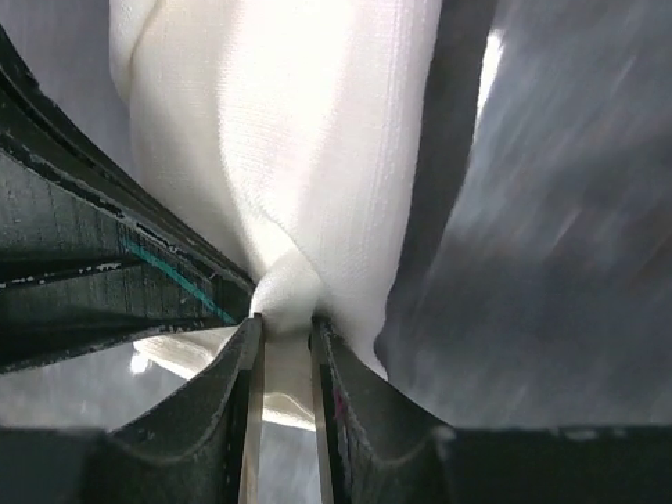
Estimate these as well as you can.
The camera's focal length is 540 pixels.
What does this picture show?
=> It is a close-up of a folded white cloth on a grey, slightly shiny surface, with the dark parts of a gripper reaching in from the left and bottom.
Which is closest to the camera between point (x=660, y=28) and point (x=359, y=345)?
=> point (x=660, y=28)
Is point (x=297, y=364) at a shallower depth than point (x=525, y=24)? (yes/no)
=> no
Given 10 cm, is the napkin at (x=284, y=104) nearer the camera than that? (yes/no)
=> no
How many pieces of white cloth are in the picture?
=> Just one
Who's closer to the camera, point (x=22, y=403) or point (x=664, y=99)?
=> point (x=664, y=99)
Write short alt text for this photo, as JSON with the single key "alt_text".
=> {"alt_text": "Close-up of a folded white cloth on a grey surface, with black gripper parts in front of it"}
